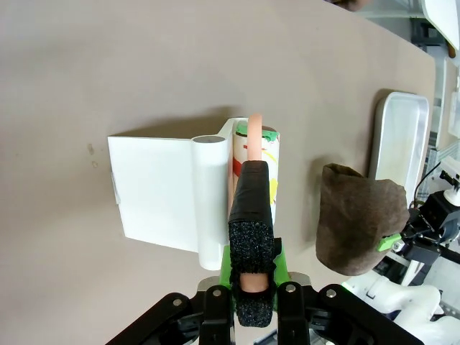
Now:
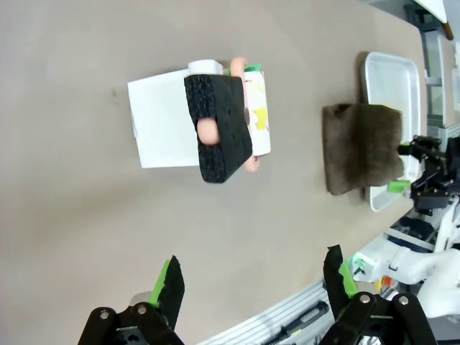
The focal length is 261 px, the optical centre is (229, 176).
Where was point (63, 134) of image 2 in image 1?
[31, 198]
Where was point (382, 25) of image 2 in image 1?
[404, 58]
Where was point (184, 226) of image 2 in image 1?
[170, 287]
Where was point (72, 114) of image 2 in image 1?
[40, 175]
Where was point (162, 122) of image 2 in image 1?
[151, 197]
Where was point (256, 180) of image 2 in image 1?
hidden
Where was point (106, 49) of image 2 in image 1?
[81, 89]
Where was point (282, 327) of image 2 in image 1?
[256, 343]
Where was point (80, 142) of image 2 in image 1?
[51, 208]
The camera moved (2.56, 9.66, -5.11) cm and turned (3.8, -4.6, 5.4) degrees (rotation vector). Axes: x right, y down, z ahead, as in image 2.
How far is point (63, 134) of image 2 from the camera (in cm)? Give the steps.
Same point in image 1: (31, 198)
Lens distortion: too large to triangulate
Depth ≈ 25.1 cm
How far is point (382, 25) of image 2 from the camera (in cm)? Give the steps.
Same point in image 1: (404, 58)
Lens distortion: too large to triangulate
Depth ≈ 48.1 cm
